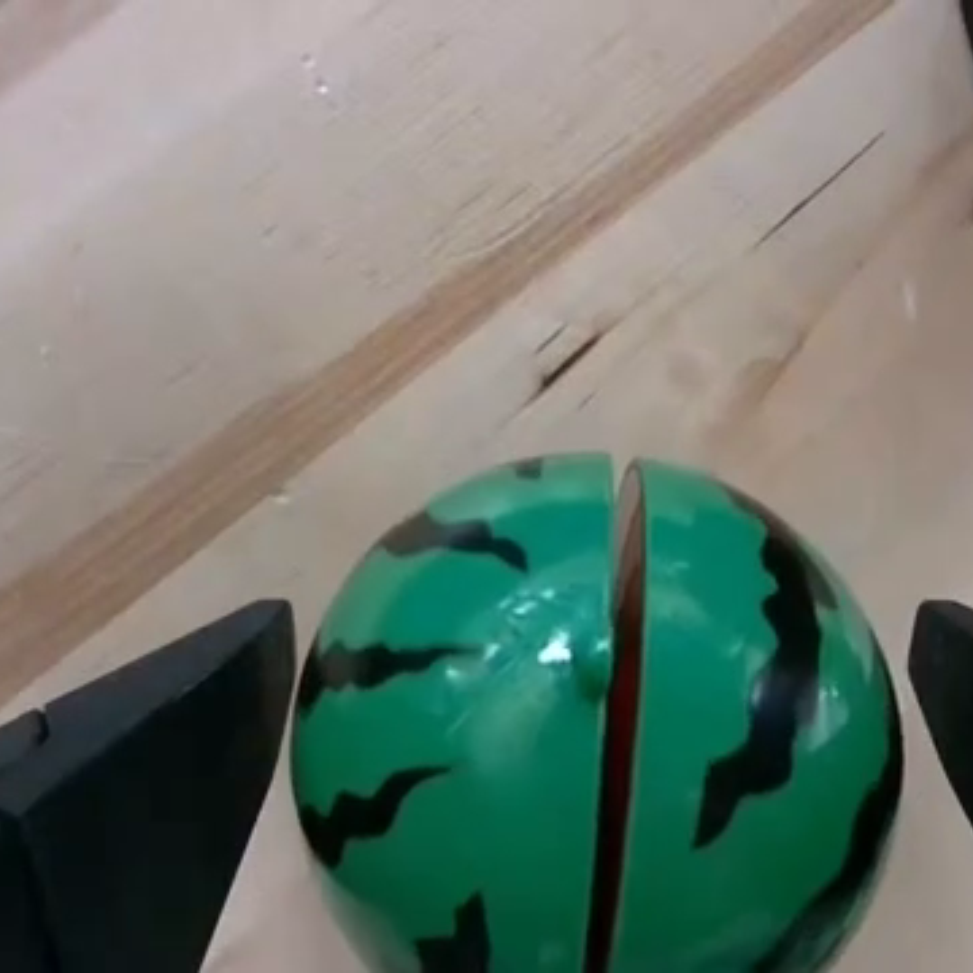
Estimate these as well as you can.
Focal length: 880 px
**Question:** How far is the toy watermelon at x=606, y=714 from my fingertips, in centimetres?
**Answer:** 3.5 centimetres

